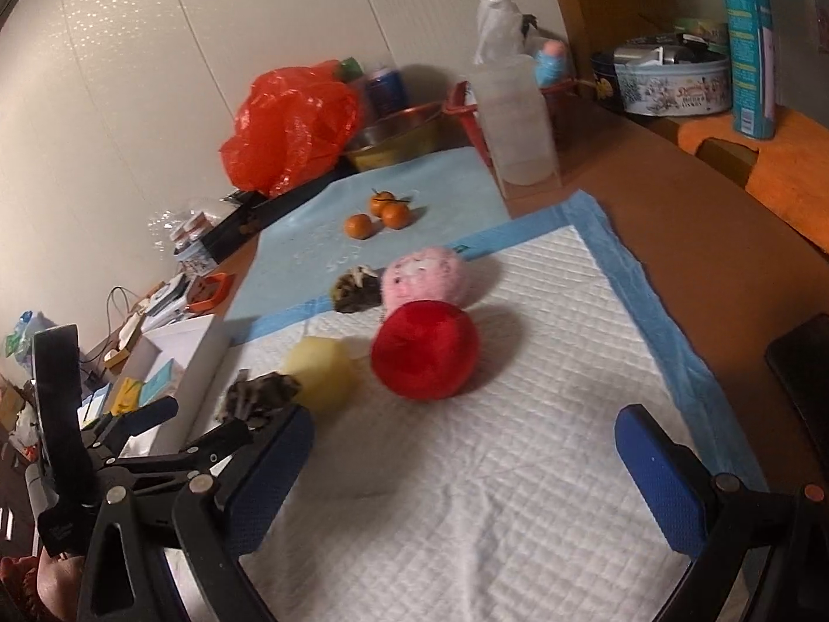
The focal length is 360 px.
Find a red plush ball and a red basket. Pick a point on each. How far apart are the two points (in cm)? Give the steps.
Red plush ball: at (424, 353), depth ≈ 21.4 cm
Red basket: at (466, 112), depth ≈ 40.4 cm
Gap across the image ≈ 26.5 cm
Depth gap = 40.4 − 21.4 = 19.0 cm
Total distance = √(gap across the image² + depth gap²) = √(26.5² + 19.0²) = 32.6 cm
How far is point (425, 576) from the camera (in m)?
0.15
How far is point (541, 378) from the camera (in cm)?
22.5
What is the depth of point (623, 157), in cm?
38.7
